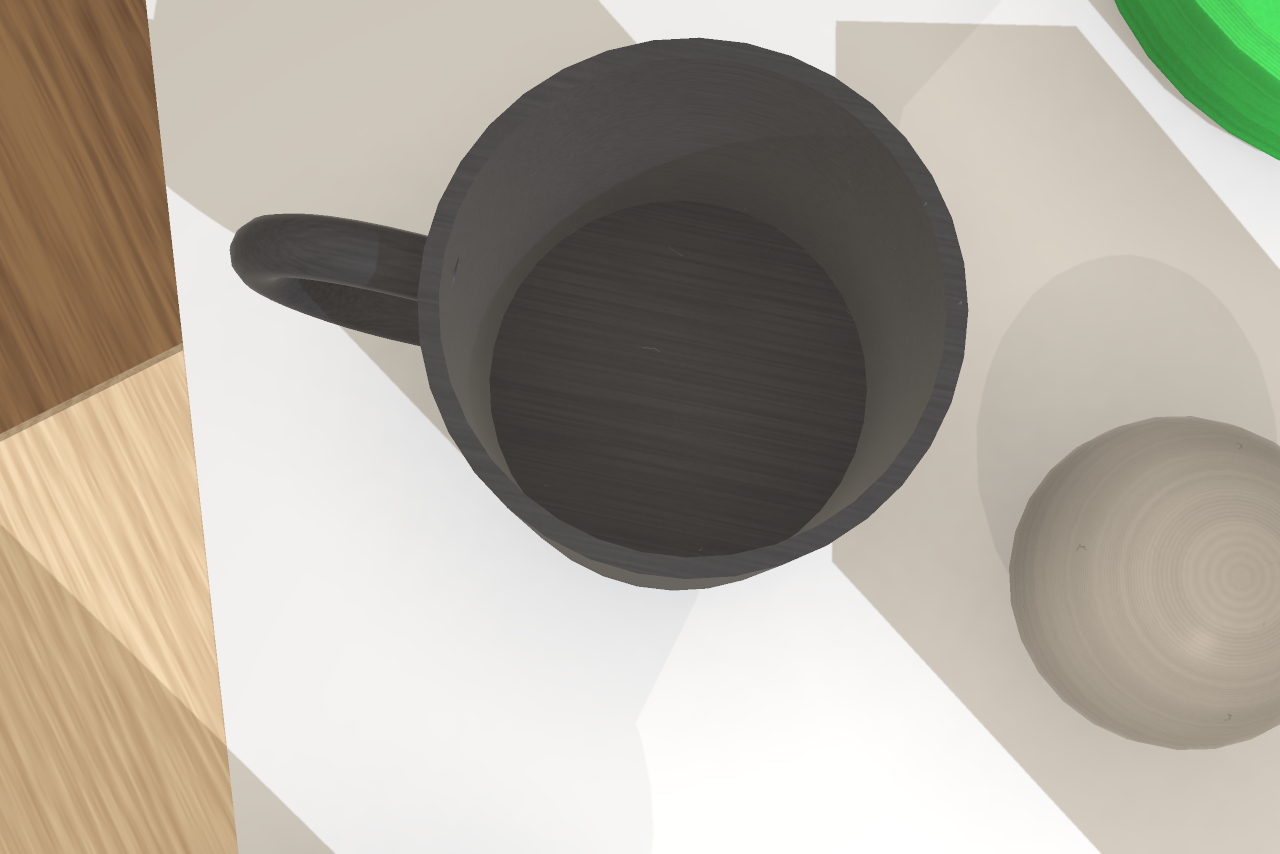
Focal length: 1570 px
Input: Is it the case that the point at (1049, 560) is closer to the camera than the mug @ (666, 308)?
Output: yep
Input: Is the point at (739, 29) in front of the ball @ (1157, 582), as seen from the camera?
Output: nope
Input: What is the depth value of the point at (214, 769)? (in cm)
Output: around 29.3 centimetres
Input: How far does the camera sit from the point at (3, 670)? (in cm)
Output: around 29.5 centimetres
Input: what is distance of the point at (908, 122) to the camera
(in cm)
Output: around 30.8 centimetres
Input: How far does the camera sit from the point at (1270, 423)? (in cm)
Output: around 30.1 centimetres
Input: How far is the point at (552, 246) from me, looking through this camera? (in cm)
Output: around 30.0 centimetres
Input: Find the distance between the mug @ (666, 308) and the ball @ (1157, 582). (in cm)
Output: around 10.5 centimetres
